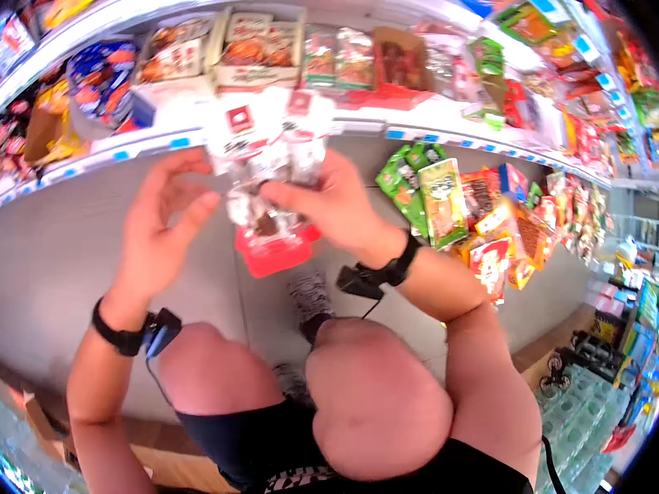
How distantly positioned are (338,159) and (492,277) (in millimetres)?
739

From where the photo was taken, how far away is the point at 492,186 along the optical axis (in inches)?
29.32

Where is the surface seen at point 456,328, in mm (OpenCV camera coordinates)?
(187, 118, 324)

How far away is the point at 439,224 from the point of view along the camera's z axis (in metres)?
0.700

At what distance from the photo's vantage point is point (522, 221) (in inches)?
28.93

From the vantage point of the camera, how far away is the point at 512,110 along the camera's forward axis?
0.497m

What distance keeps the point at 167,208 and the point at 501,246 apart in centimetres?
86.7

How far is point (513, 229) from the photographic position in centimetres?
69.2

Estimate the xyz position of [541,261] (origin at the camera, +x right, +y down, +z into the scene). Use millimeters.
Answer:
(852, 63, 742)

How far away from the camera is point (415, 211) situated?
26.53 inches

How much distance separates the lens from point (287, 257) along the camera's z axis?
0.880ft

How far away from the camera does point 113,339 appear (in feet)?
0.597

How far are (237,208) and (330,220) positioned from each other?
0.306 feet

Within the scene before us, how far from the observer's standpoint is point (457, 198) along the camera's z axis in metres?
0.687

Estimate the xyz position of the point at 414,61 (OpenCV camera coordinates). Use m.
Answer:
(0.209, -0.431, 0.450)

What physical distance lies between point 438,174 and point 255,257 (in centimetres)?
59.5
